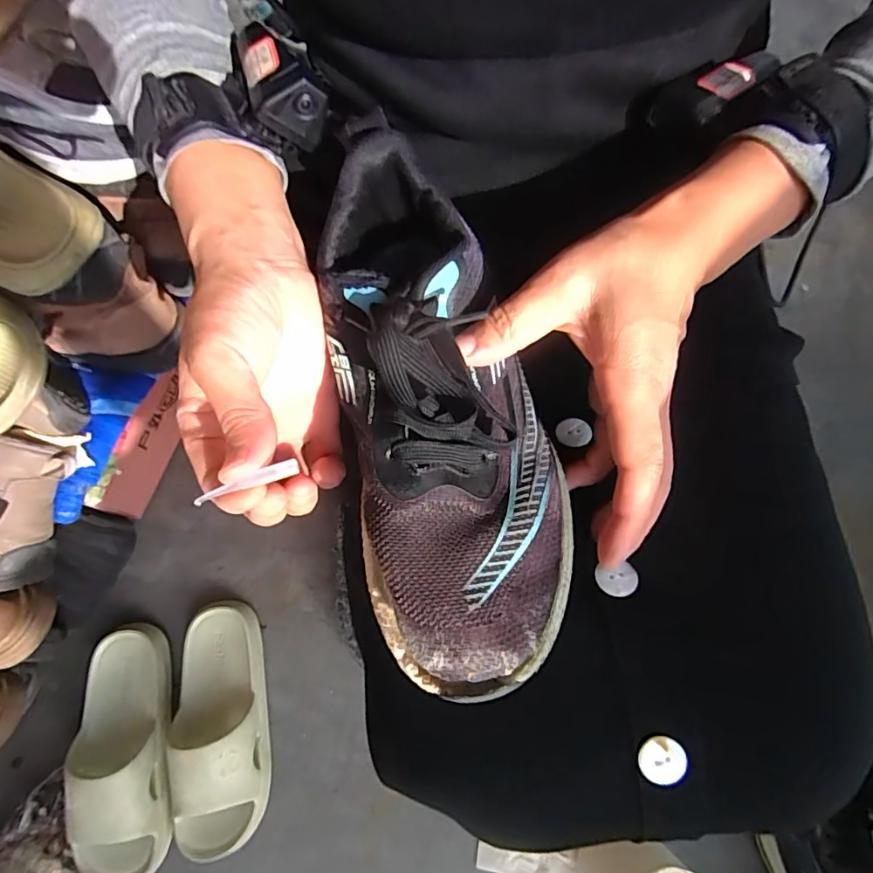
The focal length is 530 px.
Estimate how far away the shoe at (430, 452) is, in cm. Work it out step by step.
Opposite edges: (390, 129), (484, 702)
Actual size across the view ≈ 27.8 cm
Size in pixels = sqrt((484 - 390)^2 + (702 - 129)^2) = 581 px
Depth = focal length * actual size / size in pixels = 530 * 27.8 / 581 = 25.4 cm
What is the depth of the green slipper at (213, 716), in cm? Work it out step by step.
Opposite edges: (220, 602), (218, 859)
Actual size across the view ≈ 28.6 cm
Size in pixels = sqrt((220 - 218)^2 + (859 - 602)^2) = 257 px
Depth = focal length * actual size / size in pixels = 530 * 28.6 / 257 = 59.0 cm
